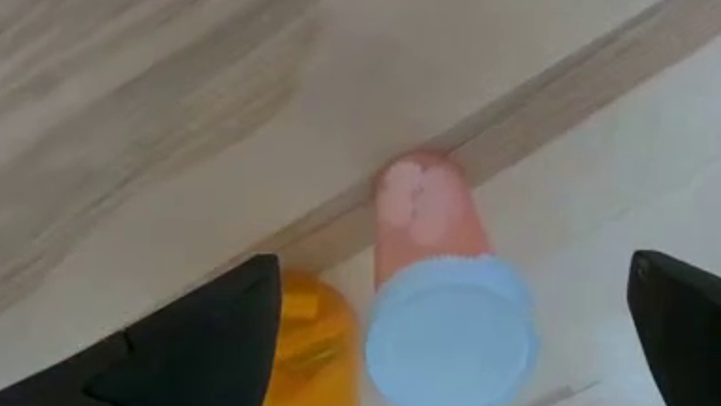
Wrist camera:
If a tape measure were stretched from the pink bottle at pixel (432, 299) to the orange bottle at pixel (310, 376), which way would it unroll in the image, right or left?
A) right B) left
B)
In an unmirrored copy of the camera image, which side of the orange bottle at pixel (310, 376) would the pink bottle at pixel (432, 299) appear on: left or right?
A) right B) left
A)
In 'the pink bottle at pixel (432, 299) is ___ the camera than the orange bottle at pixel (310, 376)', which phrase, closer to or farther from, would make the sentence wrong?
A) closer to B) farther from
B)
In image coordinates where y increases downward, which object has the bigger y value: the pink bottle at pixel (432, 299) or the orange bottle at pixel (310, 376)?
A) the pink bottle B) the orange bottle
B)
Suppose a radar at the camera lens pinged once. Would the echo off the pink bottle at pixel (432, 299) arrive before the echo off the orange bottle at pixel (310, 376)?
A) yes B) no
A)
